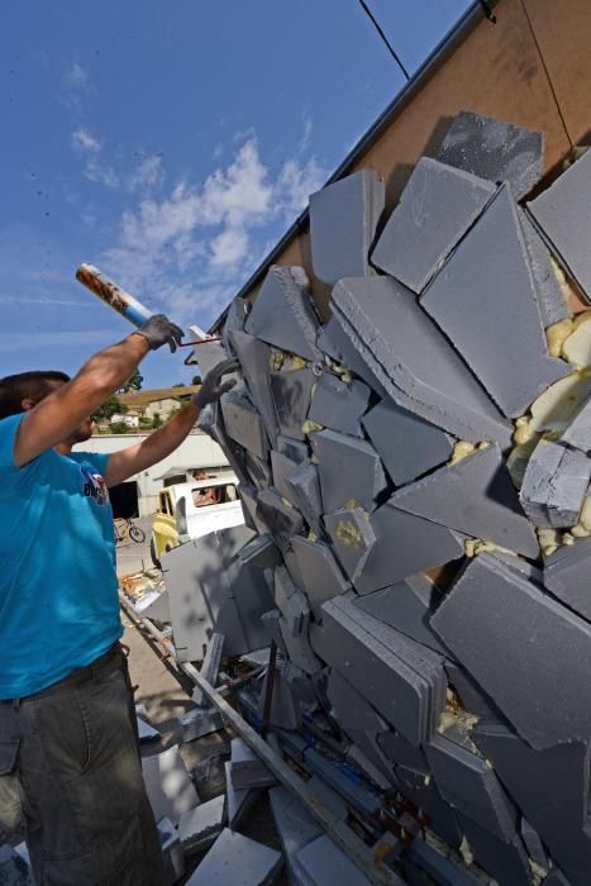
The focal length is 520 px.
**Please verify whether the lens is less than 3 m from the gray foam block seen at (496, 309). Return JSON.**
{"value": true}

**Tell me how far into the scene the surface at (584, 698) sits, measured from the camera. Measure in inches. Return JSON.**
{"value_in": 52.7}

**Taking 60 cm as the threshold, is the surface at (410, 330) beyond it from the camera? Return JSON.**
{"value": true}

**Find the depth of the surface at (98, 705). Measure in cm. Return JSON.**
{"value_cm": 192.4}

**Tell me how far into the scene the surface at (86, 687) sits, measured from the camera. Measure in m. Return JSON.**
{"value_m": 1.912}

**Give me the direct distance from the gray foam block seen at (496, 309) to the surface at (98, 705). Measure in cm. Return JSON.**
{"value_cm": 190.7}

